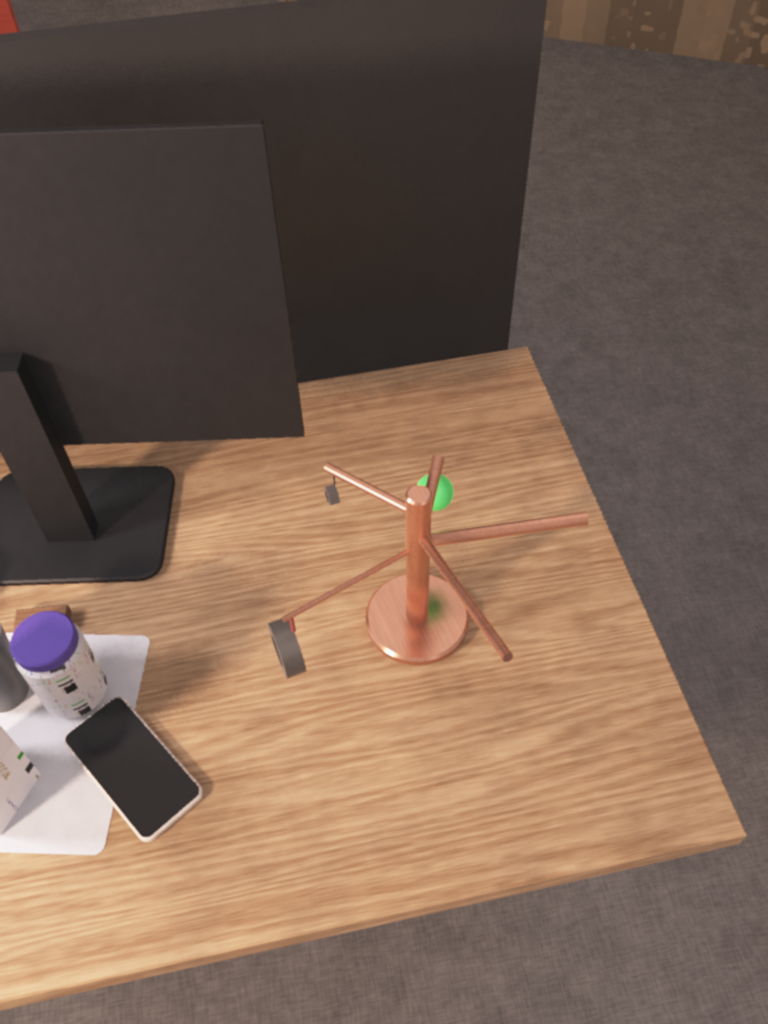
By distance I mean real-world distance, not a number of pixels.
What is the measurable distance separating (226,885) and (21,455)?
0.477 m

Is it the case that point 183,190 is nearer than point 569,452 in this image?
Yes

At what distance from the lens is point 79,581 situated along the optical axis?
1039 mm

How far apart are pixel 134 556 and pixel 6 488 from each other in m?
0.205

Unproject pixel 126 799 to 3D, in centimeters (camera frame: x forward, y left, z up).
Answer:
(87.9, 24.8, -27.7)

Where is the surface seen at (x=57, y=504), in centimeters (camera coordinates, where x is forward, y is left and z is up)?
(101.4, 36.3, 0.8)

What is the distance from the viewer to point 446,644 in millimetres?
970

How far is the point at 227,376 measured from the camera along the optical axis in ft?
2.969

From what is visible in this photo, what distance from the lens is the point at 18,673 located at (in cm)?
92.8

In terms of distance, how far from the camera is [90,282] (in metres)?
0.811

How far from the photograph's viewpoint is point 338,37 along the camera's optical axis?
3.267ft

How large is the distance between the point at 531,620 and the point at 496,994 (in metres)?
0.868

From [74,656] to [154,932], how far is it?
0.262 m

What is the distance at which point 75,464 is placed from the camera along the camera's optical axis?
1.157 meters

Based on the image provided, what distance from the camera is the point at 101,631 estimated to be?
3.297 feet

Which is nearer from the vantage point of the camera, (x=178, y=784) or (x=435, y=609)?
(x=178, y=784)

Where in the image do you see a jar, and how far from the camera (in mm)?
(58, 664), 862 mm

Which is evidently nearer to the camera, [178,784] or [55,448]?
[178,784]
